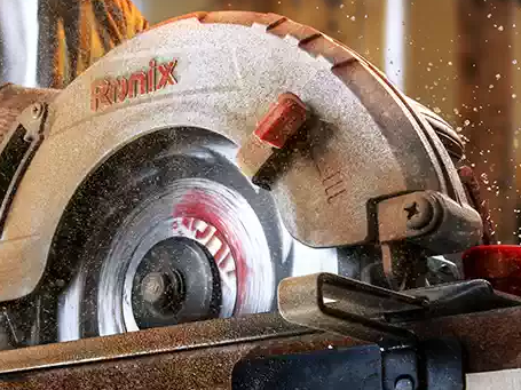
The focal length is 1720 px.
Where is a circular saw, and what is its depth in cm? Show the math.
Location: (210, 214)
Endpoints: (13, 342), (393, 90)
Size in the image = √((393 − 13)² + (342 − 90)²) = 456 px
True size ≈ 22.4 cm
Depth = focal length × true size / size in the image = 1720 × 22.4 / 456 = 84.5 cm
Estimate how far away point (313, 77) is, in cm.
79.8
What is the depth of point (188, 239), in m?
0.858
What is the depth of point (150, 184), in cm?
88.2
